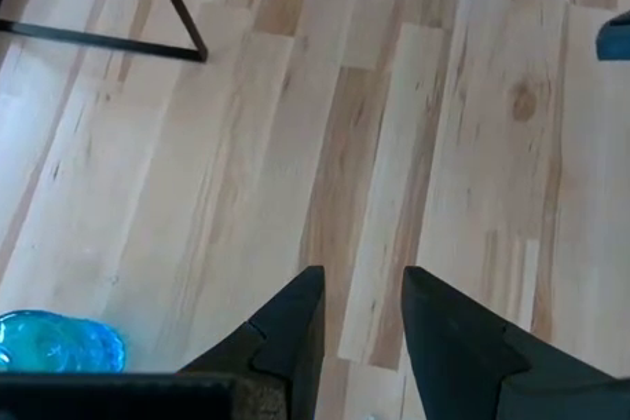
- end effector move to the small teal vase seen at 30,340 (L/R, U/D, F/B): left by 182 mm, then down by 102 mm, then forward by 115 mm
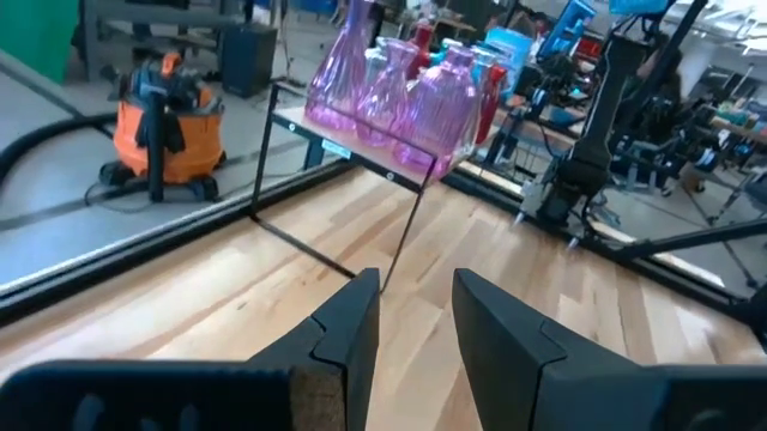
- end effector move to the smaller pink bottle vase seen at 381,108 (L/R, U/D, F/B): left by 16 mm, then up by 25 mm, then forward by 338 mm
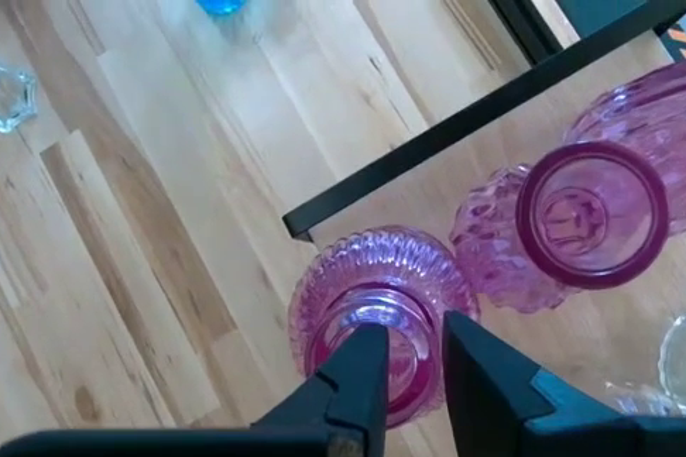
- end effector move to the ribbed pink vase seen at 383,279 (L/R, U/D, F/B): left by 8 mm, then up by 11 mm, then forward by 6 mm
